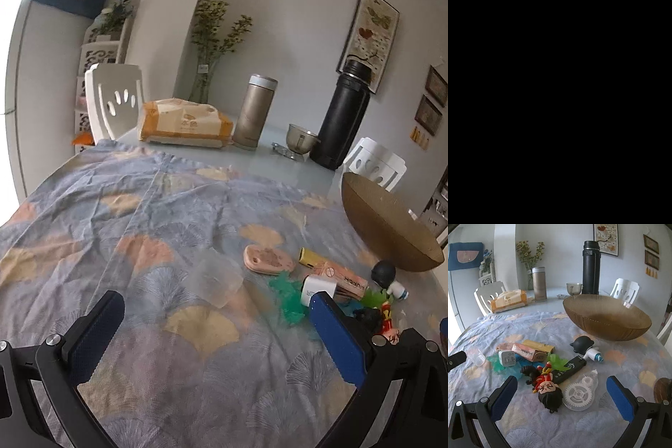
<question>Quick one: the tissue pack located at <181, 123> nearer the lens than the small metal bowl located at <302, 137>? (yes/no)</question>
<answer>yes</answer>
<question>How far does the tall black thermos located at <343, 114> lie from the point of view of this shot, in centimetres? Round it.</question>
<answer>55 cm</answer>
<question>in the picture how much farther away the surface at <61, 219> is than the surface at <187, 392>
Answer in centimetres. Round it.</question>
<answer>8 cm</answer>
